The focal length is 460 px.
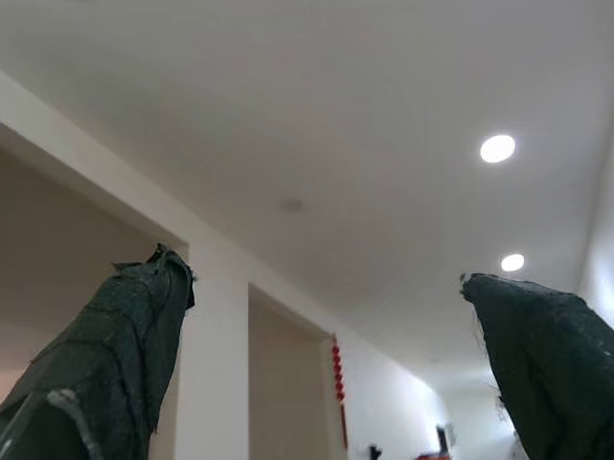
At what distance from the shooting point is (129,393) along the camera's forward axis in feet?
0.226

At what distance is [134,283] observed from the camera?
0.077 metres

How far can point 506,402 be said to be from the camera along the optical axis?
0.087 m

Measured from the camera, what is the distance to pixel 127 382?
0.223 feet

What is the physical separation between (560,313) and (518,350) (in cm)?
1.1

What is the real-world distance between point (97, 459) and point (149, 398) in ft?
0.043

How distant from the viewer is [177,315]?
91 millimetres

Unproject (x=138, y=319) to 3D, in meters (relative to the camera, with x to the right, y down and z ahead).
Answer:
(-0.027, 0.014, 0.073)

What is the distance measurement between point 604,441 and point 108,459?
2.74 inches

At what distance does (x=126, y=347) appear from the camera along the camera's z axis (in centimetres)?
6.8

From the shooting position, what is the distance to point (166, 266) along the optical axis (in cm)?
8.8

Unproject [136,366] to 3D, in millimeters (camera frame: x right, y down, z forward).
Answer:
(-27, 21, 71)

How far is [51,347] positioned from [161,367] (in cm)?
2.1

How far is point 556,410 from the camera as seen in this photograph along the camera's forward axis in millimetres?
71

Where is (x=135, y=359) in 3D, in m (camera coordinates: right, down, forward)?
(-0.027, 0.020, 0.071)

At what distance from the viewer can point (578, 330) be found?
0.227 feet

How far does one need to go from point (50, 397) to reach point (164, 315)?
0.027m
